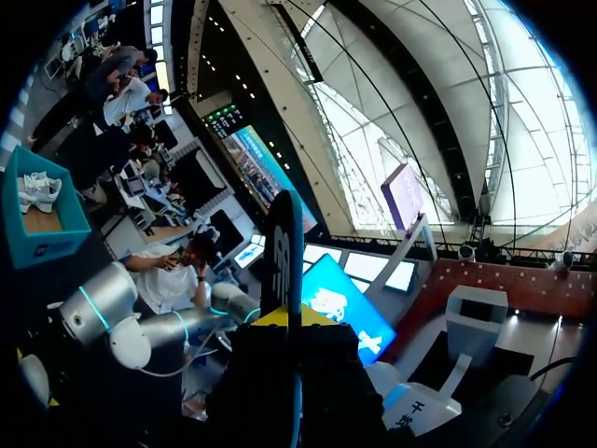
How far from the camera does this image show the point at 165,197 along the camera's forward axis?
11.694 ft

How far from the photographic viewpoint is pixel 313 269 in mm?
1376

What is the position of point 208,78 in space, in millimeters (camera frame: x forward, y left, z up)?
(5042, 3169, 5395)

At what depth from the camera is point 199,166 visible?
5519mm

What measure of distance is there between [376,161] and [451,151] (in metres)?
1.98

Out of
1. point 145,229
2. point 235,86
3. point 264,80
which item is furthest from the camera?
point 235,86

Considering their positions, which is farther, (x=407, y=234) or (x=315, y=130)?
(x=315, y=130)

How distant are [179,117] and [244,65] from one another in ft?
9.52

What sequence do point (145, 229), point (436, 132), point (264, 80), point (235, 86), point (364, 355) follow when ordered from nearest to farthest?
point (364, 355), point (145, 229), point (436, 132), point (264, 80), point (235, 86)

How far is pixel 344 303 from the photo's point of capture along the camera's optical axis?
1.39 m

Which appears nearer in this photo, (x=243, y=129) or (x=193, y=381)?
(x=193, y=381)

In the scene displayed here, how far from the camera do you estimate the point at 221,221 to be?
5.82 metres

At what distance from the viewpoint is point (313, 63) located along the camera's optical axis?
3.35 meters

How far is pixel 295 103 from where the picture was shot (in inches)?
193.65

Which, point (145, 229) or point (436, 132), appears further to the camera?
point (436, 132)

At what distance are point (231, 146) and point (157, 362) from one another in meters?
6.29

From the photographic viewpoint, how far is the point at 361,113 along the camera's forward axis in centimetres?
384.9

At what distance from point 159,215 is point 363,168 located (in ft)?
15.56

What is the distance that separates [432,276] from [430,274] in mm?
59

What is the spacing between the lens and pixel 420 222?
7.148 feet

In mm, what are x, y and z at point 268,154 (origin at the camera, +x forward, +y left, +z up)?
(6073, 924, 2421)

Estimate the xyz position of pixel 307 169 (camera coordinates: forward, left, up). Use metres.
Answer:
(5.749, -0.324, 1.785)

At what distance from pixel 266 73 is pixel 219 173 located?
3.45 meters
